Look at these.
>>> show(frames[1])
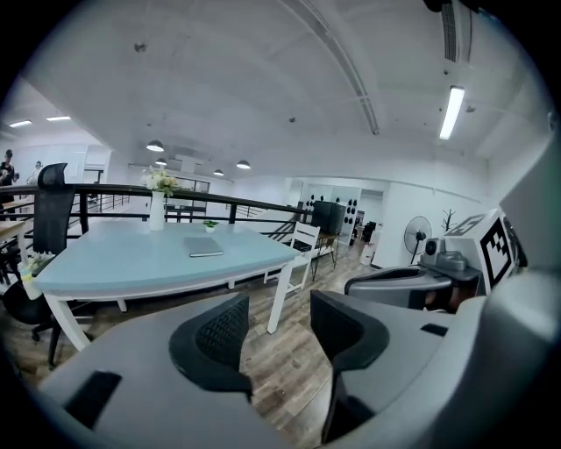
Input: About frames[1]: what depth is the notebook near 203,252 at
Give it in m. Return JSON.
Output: {"value_m": 0.53}
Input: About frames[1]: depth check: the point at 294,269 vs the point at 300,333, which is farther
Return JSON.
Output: {"value": "point at 294,269"}
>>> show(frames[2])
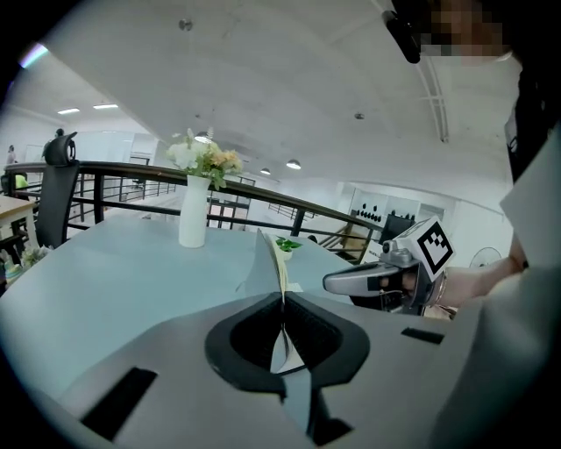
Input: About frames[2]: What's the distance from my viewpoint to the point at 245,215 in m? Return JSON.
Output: {"value_m": 6.35}
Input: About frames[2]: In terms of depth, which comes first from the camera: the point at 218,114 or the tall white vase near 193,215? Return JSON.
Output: {"value": "tall white vase near 193,215"}
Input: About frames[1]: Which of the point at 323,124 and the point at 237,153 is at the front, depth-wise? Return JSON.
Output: {"value": "point at 323,124"}
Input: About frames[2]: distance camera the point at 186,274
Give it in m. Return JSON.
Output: {"value_m": 0.28}
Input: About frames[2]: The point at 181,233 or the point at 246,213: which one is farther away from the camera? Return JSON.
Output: {"value": "point at 246,213"}
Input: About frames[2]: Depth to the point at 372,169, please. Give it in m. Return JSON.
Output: {"value_m": 3.11}
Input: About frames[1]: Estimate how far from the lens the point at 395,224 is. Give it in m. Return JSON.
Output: {"value_m": 2.47}
